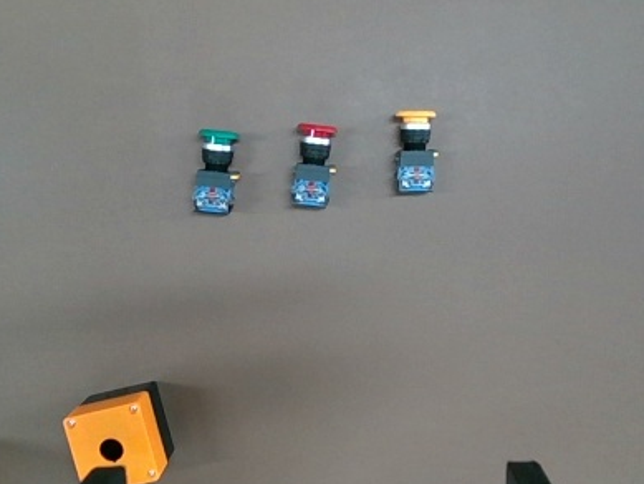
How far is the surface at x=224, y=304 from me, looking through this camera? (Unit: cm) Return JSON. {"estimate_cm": 65}
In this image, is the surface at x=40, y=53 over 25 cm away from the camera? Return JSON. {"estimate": true}
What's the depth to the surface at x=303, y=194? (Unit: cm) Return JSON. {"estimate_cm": 61}
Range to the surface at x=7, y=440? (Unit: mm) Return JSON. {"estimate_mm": 666}
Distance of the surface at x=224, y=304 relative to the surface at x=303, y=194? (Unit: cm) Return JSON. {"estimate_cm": 14}
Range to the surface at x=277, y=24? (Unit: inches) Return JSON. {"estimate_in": 24}
